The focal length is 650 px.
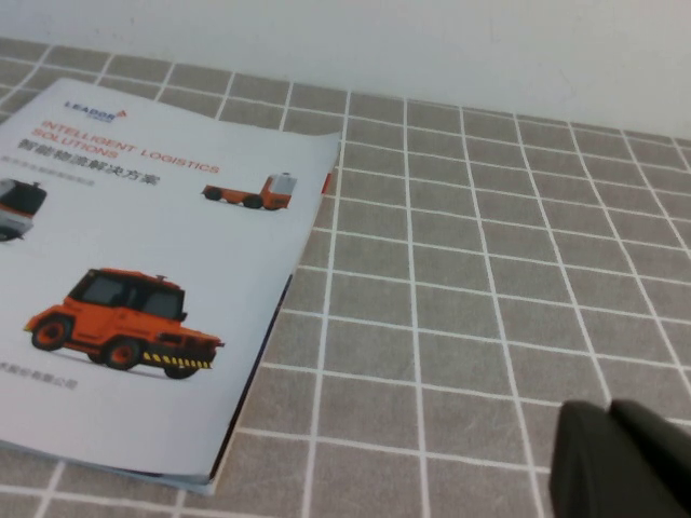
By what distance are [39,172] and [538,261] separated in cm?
30.4

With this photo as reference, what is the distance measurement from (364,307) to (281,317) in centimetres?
4.7

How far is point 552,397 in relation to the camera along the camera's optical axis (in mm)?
326

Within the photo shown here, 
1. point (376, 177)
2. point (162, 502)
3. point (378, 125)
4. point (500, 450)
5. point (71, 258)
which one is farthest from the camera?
point (378, 125)

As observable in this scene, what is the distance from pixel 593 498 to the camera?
9.0 cm

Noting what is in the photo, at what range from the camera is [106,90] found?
473mm

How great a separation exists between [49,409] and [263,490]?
0.306 ft

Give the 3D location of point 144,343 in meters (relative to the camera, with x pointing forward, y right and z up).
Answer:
(0.303, -0.092, -0.033)

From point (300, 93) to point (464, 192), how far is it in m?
0.165

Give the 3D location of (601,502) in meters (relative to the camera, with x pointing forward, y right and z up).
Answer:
(0.084, 0.033, -0.029)

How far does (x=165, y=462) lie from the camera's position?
0.848 ft

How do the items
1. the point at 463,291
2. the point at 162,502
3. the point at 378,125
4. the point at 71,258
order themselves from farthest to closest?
1. the point at 378,125
2. the point at 463,291
3. the point at 71,258
4. the point at 162,502

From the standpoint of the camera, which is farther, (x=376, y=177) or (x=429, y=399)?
(x=376, y=177)

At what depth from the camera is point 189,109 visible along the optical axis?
0.478 meters

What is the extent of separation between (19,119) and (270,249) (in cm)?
19.2

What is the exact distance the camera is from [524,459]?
0.969ft

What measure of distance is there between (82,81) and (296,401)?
32.3 cm

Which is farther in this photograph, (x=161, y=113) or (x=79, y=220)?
(x=161, y=113)

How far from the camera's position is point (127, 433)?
266 mm

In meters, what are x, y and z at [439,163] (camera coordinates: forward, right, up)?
(0.481, 0.071, 0.081)

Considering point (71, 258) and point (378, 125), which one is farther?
point (378, 125)

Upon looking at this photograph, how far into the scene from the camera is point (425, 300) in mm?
364

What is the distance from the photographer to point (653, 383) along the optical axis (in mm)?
345
